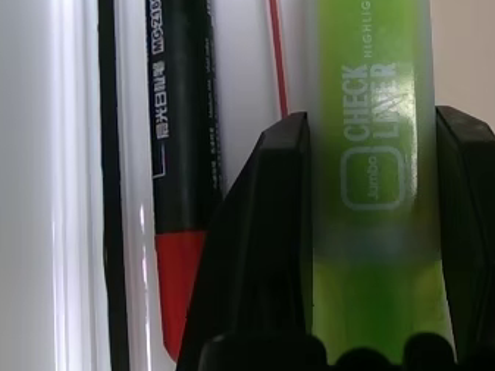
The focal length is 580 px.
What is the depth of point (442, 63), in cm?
16.0
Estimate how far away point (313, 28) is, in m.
0.11
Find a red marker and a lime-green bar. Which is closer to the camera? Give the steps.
Red marker: at (179, 181), depth ≈ 14.5 cm
Lime-green bar: at (366, 5), depth ≈ 10.8 cm
Compare the depths: 10.8 < 14.5
Answer: lime-green bar
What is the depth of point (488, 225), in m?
0.08
